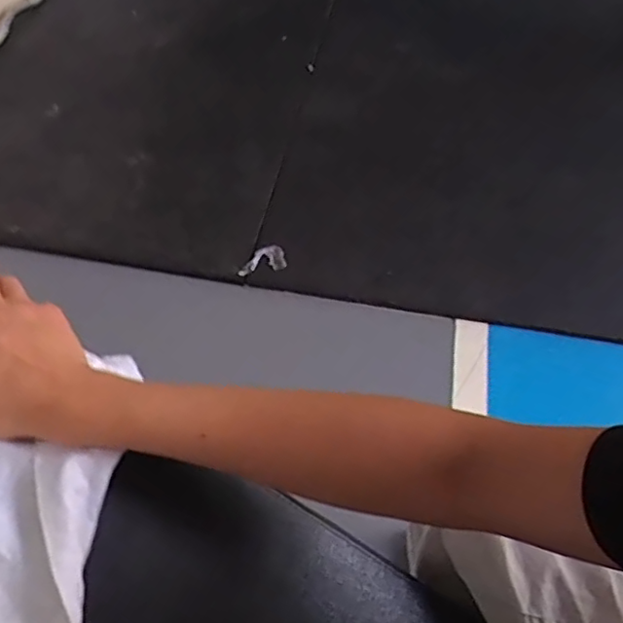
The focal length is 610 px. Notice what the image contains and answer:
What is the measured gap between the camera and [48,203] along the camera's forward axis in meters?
1.604

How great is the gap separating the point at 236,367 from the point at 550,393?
2.389 ft

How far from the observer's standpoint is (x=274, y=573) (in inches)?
19.47

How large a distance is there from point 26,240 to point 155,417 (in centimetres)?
119.7

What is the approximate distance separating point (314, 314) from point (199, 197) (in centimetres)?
39.8

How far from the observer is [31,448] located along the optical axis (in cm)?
40.6

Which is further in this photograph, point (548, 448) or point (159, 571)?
point (159, 571)

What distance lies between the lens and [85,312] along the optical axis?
1347 mm

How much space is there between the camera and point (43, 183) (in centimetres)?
162.6

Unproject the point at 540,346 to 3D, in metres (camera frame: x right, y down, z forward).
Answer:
(0.506, 0.076, 1.340)

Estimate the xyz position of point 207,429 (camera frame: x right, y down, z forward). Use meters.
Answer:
(-0.066, 0.075, 0.387)

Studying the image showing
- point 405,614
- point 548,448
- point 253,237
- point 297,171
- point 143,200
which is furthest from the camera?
point 297,171

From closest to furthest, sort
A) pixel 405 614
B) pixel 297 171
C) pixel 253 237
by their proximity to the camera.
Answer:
pixel 405 614 < pixel 253 237 < pixel 297 171

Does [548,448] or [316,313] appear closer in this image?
[548,448]

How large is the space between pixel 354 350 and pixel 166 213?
21.90 inches

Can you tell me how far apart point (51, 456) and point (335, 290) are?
1.094 m

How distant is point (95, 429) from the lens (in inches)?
15.63

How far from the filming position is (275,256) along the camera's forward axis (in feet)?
4.444

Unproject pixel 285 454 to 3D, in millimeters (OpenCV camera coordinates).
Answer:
(-16, 91, 387)

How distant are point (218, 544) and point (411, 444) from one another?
0.689 feet

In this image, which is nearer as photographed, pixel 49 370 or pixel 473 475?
pixel 473 475

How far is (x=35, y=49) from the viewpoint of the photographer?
176.8 cm

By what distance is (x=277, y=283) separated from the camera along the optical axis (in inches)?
53.23
